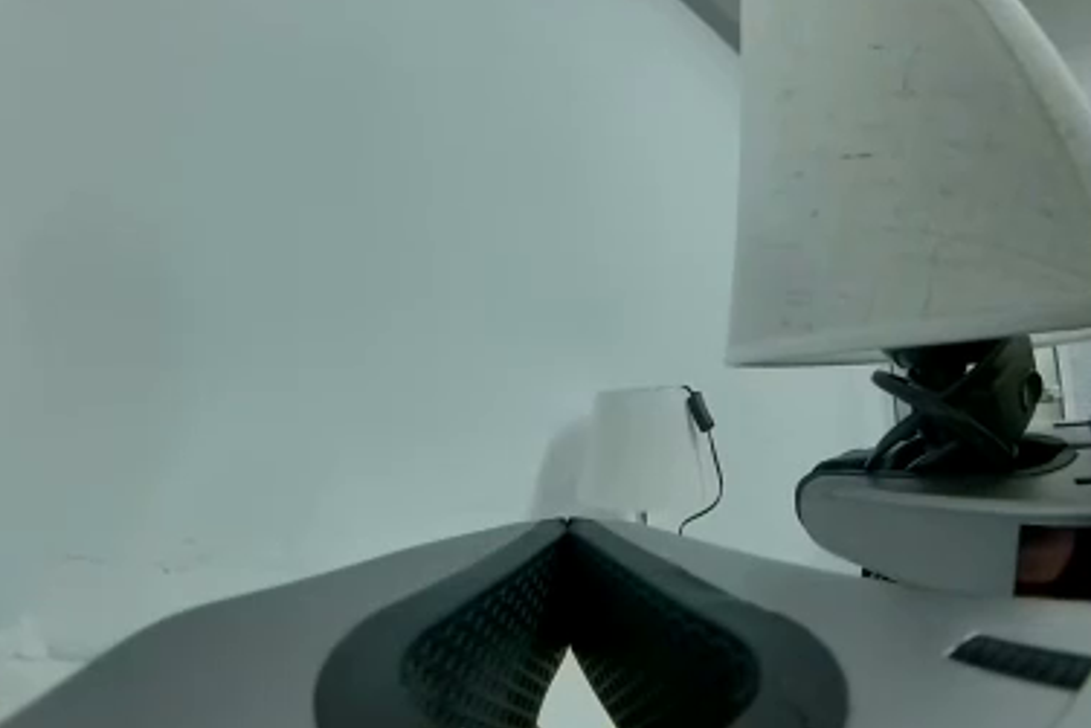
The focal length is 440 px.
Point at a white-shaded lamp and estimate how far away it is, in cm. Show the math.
Pixel: (645, 465)
Opposite edges: (587, 456), (703, 449)
Size in the image = sqrt((703 - 587)^2 + (456 - 449)^2) = 116 px
True size: about 17.0 cm
Depth = focal length * true size / size in the image = 440 * 17.0 / 116 = 64.5 cm
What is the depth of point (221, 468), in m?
0.409
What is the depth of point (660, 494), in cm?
57.9
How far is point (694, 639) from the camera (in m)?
0.061
